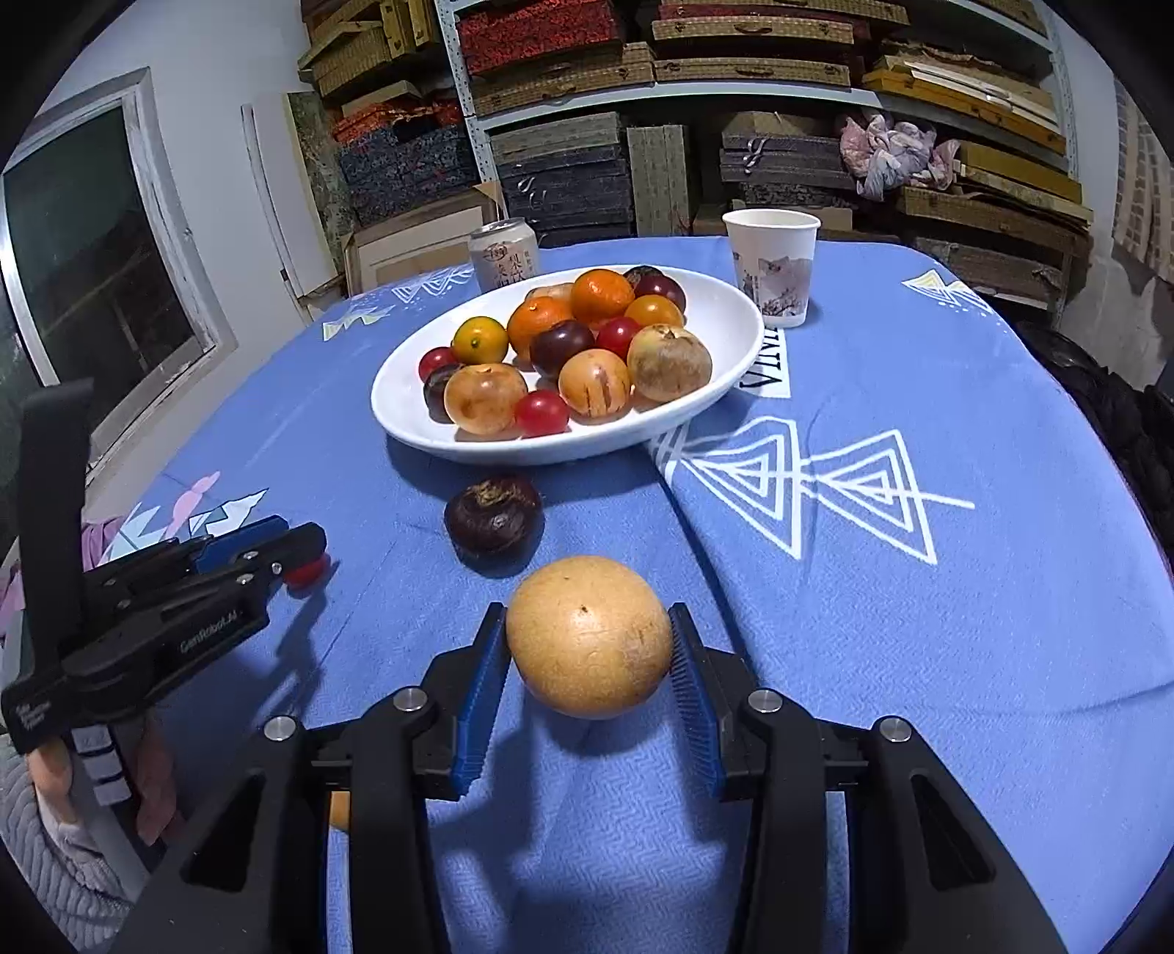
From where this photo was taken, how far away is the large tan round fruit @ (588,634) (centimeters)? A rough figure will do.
Looks like 10 centimeters.
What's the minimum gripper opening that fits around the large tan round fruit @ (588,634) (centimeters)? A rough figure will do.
About 4 centimeters across.
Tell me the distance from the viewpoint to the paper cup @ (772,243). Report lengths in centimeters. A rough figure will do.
Somewhere near 25 centimeters.
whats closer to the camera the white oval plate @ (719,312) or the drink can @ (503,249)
That's the white oval plate.
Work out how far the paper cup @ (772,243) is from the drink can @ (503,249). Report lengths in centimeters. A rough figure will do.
Around 23 centimeters, point to point.
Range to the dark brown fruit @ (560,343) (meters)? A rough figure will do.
I'd estimate 0.25 meters.
